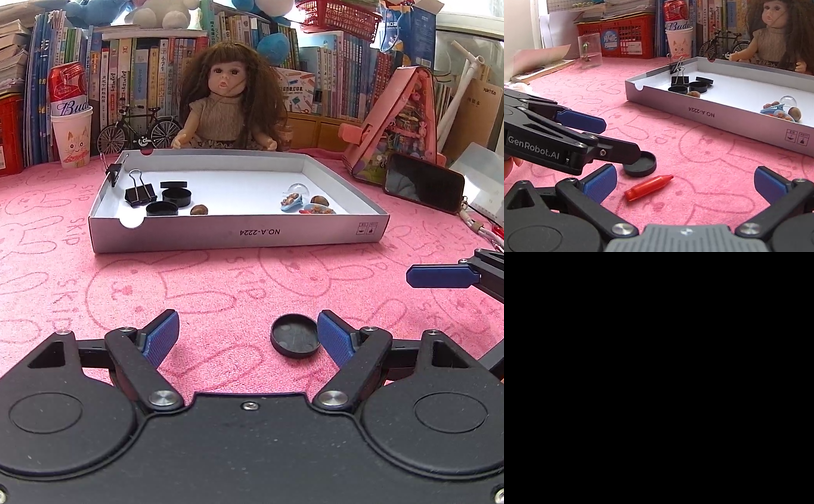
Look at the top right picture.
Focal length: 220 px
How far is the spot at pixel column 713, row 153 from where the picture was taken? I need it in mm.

roughly 227 mm

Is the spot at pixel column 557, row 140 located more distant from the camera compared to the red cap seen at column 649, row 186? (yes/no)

no

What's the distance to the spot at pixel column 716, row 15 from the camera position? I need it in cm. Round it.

roughly 57 cm

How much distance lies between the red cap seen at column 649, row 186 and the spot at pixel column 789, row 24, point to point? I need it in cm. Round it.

roughly 43 cm

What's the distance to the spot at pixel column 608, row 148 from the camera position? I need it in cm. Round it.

roughly 17 cm

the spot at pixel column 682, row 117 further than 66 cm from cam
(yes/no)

no

